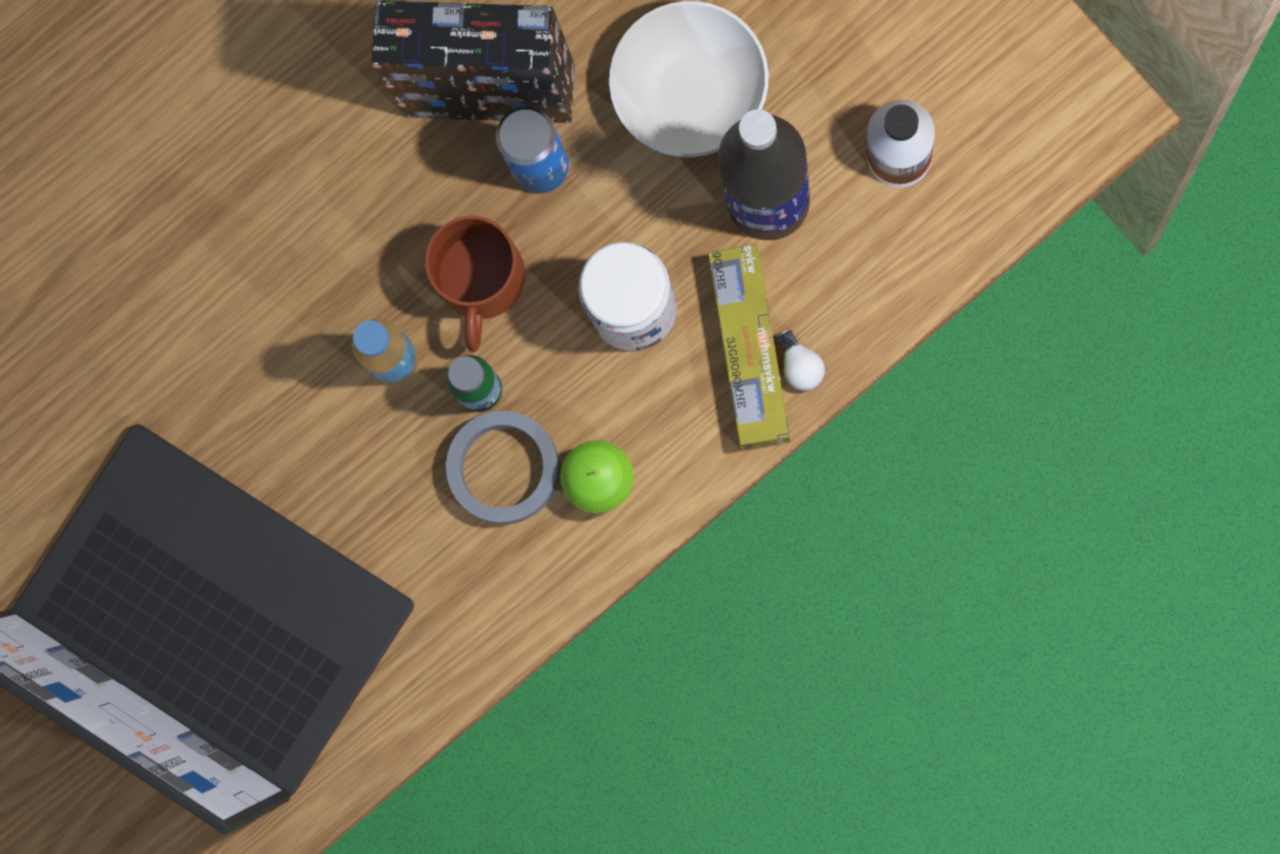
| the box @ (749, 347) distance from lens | 2.7 m |
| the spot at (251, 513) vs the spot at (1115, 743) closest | The spot at (251, 513) |
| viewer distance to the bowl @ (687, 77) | 2.8 m |
